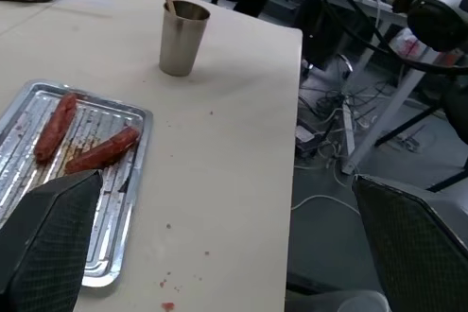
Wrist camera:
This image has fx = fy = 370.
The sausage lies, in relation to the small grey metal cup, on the left side of it in the image.
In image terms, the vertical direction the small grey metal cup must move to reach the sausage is down.
